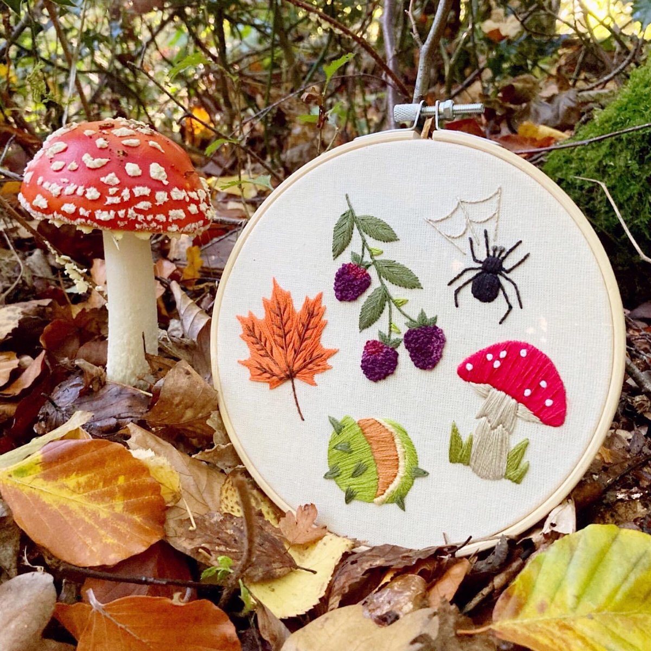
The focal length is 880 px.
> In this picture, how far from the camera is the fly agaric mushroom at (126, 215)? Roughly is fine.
Approximately 344 mm.
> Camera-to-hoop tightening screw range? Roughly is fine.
I'd estimate 348 mm.
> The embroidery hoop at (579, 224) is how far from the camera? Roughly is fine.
Roughly 327 mm.
